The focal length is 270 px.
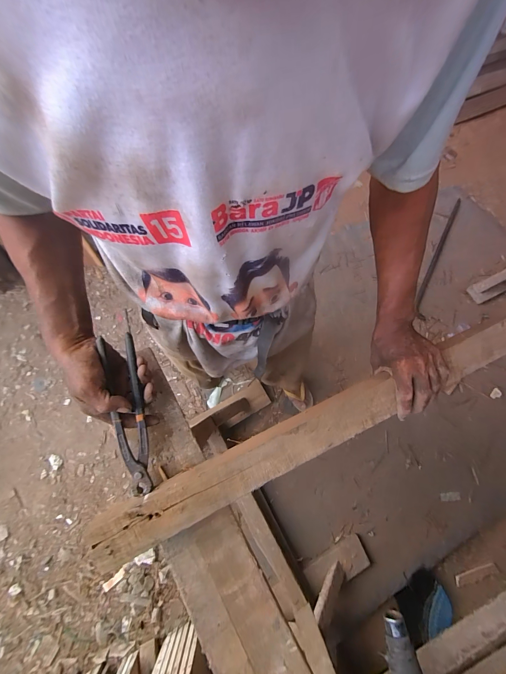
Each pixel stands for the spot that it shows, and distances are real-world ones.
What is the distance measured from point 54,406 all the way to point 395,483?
58.80 inches

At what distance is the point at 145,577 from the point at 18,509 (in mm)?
565

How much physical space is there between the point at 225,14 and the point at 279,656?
1.956 feet

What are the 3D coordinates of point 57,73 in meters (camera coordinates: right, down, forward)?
(-0.099, -0.134, 0.138)

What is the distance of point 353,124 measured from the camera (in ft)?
0.605

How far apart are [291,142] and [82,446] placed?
1.371 m

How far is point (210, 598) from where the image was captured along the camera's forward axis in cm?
35.7

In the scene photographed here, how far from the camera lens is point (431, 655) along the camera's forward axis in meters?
0.343

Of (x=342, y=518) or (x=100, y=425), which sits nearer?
(x=342, y=518)

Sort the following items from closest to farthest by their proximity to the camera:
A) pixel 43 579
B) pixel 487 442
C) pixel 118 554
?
pixel 118 554 → pixel 43 579 → pixel 487 442

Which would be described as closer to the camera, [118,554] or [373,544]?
[118,554]

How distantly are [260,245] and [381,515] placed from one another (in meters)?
1.242

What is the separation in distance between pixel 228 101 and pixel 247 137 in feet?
0.069

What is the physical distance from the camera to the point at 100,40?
0.124 m

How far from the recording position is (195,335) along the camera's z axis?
0.417 m

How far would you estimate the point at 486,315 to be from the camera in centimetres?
130.3

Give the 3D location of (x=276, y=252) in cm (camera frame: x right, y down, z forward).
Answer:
(2.5, -9.1, 29.0)

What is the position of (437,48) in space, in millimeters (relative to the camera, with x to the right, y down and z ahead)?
(121, -189, 177)

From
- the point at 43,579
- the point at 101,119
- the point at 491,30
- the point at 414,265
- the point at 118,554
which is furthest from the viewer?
the point at 43,579

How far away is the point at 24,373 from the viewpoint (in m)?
1.223

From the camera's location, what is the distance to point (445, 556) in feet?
3.489

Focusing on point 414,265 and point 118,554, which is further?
point 414,265

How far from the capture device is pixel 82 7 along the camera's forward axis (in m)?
0.116
